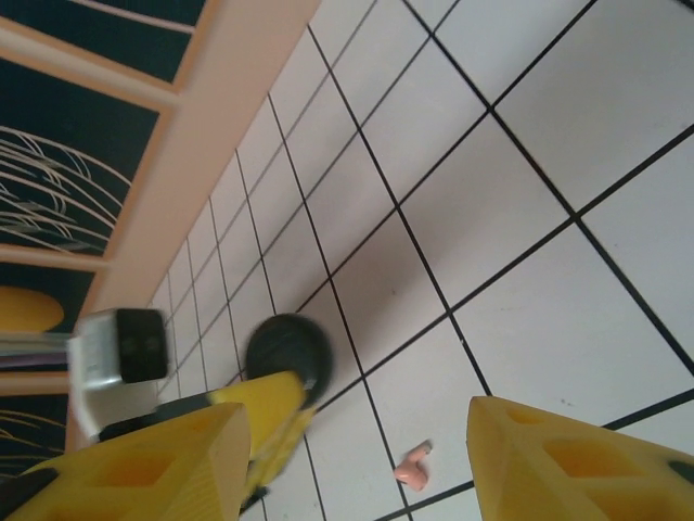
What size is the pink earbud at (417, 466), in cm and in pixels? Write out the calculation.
Physical size: about 3.2 cm
Edge pixels: (405, 484), (432, 445)
Apparent size = sqrt((432 - 405)^2 + (484 - 445)^2) = 47 px
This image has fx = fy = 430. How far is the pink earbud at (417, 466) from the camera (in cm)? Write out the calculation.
Depth = focal length * physical size / apparent size = 430 * 3.2 / 47 = 29.3 cm
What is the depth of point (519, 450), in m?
0.066
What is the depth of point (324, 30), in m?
0.473
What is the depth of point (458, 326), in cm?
28.7
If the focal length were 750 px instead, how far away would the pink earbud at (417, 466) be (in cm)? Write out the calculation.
Depth = focal length * physical size / apparent size = 750 * 3.2 / 47 = 51.1 cm
